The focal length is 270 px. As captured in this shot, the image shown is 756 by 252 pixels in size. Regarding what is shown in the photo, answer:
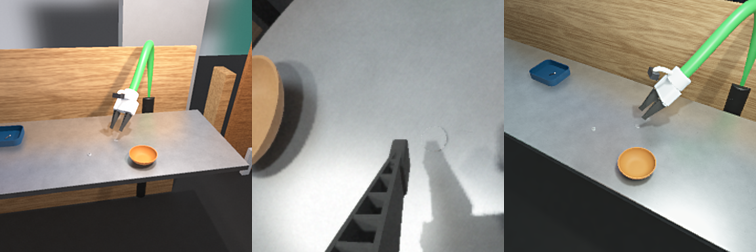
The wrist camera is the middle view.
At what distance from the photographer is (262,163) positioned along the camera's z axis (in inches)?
10.09

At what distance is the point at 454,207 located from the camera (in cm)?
17.3

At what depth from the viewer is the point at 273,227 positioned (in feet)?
0.751

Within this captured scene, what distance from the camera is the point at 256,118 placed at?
0.273 m

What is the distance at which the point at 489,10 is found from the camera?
21.0 cm

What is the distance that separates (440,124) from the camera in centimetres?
19.6

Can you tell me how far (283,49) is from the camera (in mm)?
298

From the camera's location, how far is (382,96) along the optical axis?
0.731ft

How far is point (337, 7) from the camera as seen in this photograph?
28.5 cm
